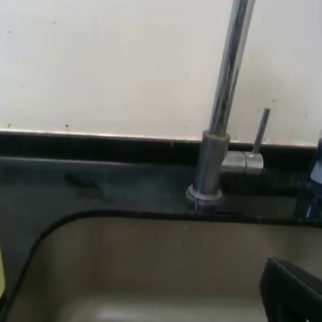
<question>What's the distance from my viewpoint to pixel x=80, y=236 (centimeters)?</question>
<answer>37.7</answer>
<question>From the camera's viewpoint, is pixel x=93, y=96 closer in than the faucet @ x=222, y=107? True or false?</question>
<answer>false</answer>
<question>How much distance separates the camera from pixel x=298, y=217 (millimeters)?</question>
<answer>433</answer>
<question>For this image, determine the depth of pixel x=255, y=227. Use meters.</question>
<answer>0.422</answer>
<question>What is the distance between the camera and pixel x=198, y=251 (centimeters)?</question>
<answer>42.5</answer>
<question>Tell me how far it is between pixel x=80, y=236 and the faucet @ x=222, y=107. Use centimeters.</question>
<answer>25.2</answer>
